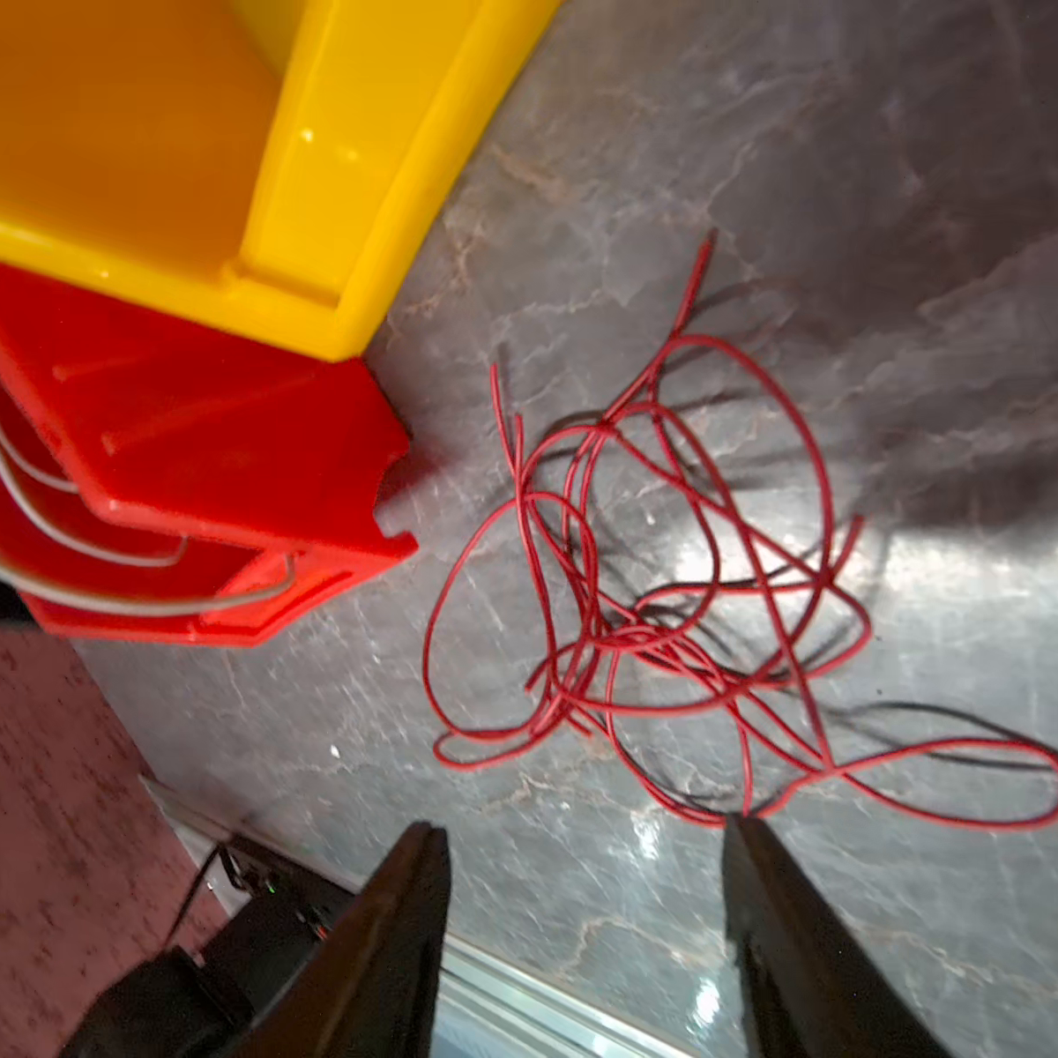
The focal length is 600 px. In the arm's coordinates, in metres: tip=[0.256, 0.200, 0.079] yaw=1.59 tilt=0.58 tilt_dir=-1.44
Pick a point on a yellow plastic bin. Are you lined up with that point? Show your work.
Yellow plastic bin: pixel (108, 141)
Where the gripper would land: (735, 612)
Offset right in the image ≈ -0.116 m
Offset up in the image ≈ 0.093 m
Image right, in the arm's axes = (cos(yaw), sin(yaw)) = (cos(1.59), sin(1.59)) = (-0.019, 1.000)
Image up, in the arm's axes = (-sin(yaw), cos(yaw)) = (-1.000, -0.019)
Move = offset right × image right + offset up × image up = -0.116 × (-0.019, 1.000) + 0.093 × (-1.000, -0.019) = (-0.091, -0.118) m
Goal = tip + move = (0.256, 0.200) + (-0.091, -0.118) = (0.165, 0.082) m
Length of the move = √((-0.091)² + (-0.118)²) = 0.149 m
Lined up (within 0.02 m)? 0.149 ≥ 0.02, so no
